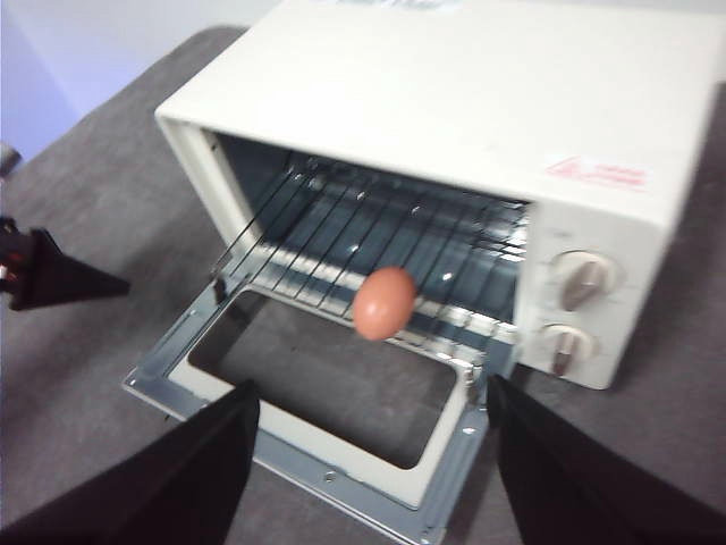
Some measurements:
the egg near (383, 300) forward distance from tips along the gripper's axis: 0.25 metres.
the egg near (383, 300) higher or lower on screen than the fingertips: Higher.
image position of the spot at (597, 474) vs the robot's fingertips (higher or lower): Lower.
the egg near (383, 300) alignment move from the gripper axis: Right 0.01 metres, then down 0.09 metres.
